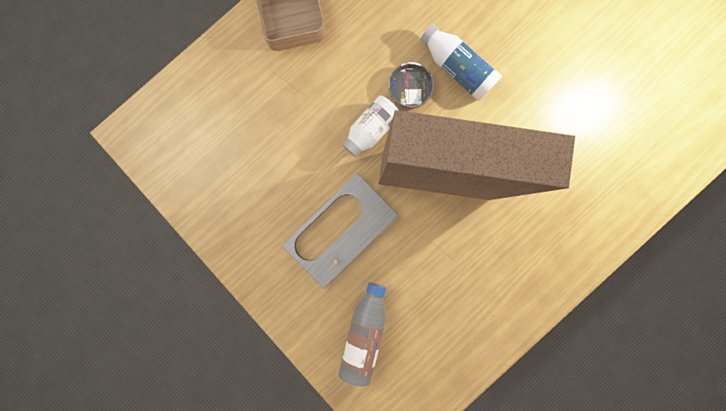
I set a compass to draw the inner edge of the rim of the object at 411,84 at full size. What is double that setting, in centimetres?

7

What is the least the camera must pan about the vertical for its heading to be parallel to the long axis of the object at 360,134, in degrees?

46

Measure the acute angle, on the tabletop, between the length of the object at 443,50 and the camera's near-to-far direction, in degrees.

43

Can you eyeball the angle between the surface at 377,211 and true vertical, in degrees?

90

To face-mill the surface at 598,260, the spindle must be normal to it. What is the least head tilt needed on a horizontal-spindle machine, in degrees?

90

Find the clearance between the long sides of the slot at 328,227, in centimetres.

5

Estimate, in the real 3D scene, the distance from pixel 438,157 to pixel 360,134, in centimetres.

22

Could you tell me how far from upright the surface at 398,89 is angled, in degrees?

90

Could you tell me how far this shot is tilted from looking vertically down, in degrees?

2

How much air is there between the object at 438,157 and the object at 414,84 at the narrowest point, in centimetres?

7

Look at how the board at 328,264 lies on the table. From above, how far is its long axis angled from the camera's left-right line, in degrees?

44

